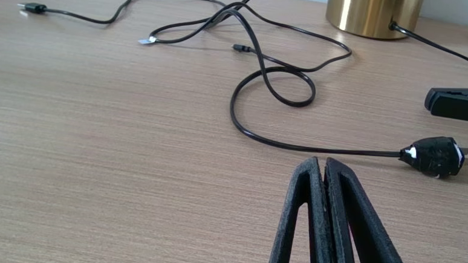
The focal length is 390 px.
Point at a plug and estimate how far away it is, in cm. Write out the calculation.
Position in the image: (434, 154)
Edges: (399, 157), (465, 157)
Size in pixels = 465 - 399 = 66 px
Real size: about 5.2 cm
Distance = focal length * real size / size in pixels = 390 * 5.2 / 66 = 30.7 cm
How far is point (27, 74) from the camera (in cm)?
35.3
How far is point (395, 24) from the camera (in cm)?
50.5
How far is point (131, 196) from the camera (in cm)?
25.9
